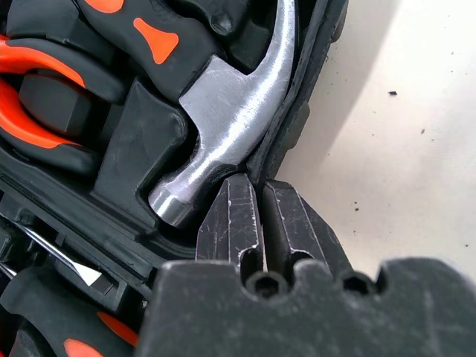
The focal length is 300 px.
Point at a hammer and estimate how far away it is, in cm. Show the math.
Pixel: (238, 118)
Opposite edges: (152, 207), (295, 21)
Size in the image = sqrt((295 - 152)**2 + (207 - 21)**2) = 235 px
Real size ~ 8.4 cm
Distance = focal length * real size / size in the image = 300 * 8.4 / 235 = 10.7 cm
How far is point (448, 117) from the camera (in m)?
0.11
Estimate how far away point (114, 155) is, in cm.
12.3
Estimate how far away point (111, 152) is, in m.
0.12
